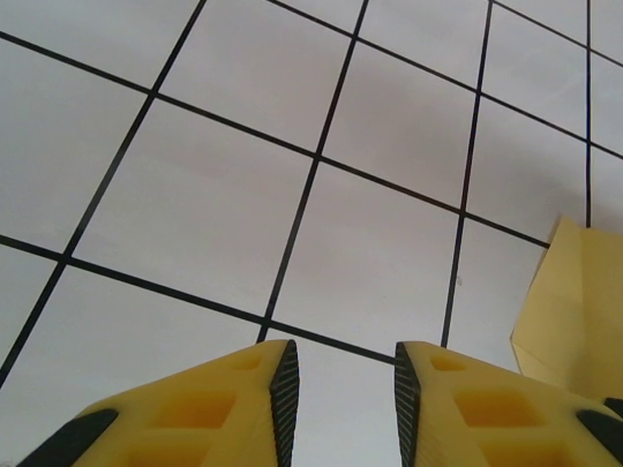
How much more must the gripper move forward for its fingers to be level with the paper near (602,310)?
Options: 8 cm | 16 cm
16 cm
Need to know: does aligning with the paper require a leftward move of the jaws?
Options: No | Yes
No
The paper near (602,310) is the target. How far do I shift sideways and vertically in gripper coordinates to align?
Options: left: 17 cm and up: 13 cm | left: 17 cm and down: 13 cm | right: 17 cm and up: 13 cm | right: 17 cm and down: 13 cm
right: 17 cm and down: 13 cm
